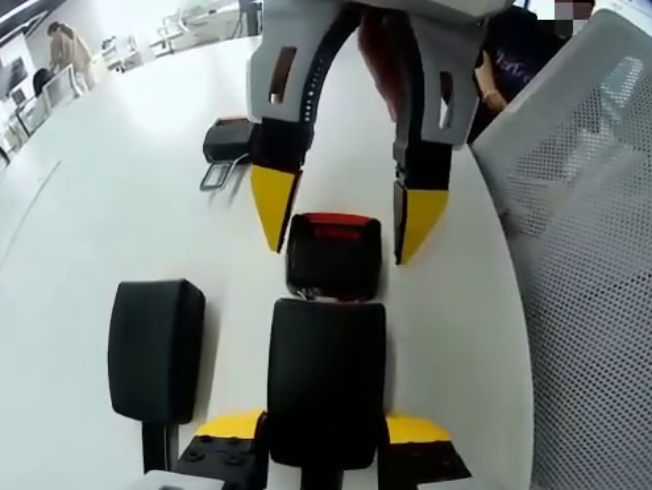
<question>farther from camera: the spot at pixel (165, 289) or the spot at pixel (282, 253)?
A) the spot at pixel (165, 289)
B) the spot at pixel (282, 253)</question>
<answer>B</answer>
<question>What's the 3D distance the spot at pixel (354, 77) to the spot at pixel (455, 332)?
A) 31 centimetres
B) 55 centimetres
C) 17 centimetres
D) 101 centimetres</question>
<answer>A</answer>
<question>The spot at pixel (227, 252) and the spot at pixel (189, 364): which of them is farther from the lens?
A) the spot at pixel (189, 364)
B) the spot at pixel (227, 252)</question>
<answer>B</answer>
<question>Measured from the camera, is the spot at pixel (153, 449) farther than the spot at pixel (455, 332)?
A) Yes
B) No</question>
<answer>B</answer>
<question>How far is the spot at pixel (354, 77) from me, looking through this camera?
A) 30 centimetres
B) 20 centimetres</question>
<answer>A</answer>
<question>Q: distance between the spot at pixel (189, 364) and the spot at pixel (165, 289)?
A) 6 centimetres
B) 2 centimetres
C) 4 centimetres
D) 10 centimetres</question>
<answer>C</answer>
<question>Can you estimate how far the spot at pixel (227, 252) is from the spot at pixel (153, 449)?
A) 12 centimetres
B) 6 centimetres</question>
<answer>A</answer>
